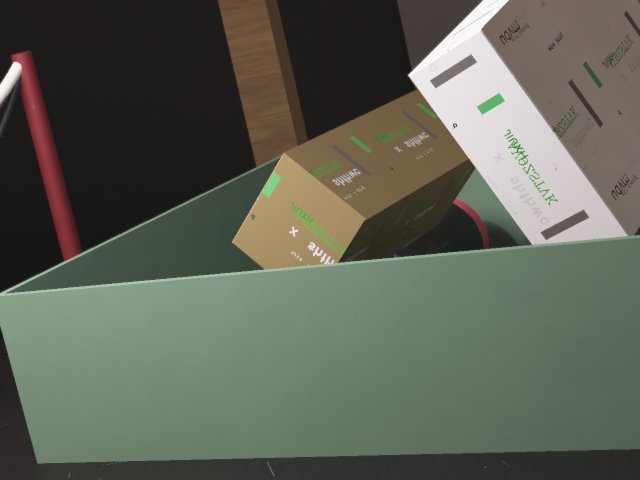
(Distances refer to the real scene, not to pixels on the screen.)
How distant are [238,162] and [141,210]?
15.12 inches

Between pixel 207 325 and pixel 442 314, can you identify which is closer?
pixel 442 314

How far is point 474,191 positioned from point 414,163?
0.280 m

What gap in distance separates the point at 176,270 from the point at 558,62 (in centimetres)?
38.9

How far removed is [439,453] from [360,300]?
0.102 meters

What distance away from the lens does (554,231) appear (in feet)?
3.365

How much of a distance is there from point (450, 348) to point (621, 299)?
0.110 metres

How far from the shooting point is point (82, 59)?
4806 mm

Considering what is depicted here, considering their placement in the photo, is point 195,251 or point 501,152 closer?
point 501,152

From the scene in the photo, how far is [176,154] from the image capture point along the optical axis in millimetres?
5017

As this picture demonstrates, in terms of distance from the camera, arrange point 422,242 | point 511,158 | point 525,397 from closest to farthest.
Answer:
point 525,397 < point 511,158 < point 422,242

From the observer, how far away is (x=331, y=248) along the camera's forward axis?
3.362 feet

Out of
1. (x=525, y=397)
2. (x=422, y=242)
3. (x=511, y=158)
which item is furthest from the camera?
(x=422, y=242)

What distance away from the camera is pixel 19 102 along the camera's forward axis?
4682 millimetres

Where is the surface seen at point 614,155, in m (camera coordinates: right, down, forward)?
(0.182, -0.052, 1.031)

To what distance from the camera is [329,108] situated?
5383mm

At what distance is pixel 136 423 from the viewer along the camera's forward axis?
1087mm

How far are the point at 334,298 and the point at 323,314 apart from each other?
0.045 ft

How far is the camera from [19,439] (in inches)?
47.46

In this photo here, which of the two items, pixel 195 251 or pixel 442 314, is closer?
pixel 442 314

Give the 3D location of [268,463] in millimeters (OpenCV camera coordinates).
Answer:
(-32, 139, 1033)

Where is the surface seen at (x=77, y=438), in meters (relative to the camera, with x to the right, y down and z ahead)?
(-0.162, 0.133, 1.115)

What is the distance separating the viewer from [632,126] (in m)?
1.062
